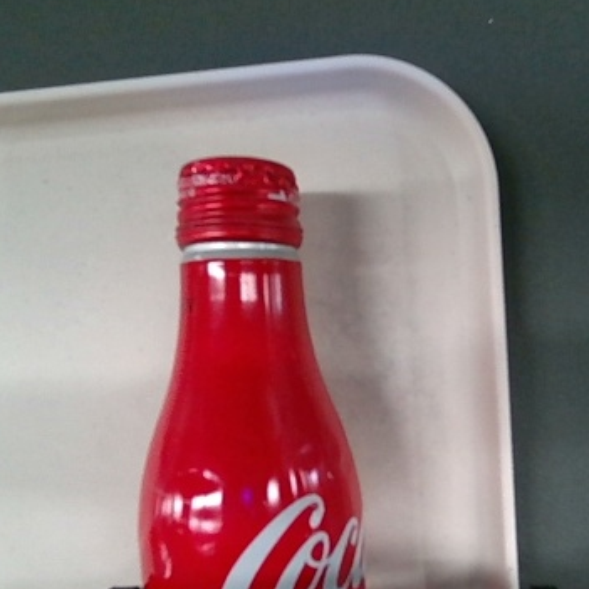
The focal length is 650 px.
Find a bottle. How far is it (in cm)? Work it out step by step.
Location: (250, 494)
Opposite edges: (145, 475), (353, 464)
Span in the image = √((353 − 145)² + (475 − 464)²) = 208 px
True span ≈ 4.5 cm
Distance from the camera = focal length × true span ÷ span in the image = 650 × 4.5 ÷ 208 = 14.1 cm
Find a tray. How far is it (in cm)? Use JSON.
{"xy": [0, 257], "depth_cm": 18.2}
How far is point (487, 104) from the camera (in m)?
0.171
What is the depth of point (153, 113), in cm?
17.5
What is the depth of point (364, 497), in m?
0.180
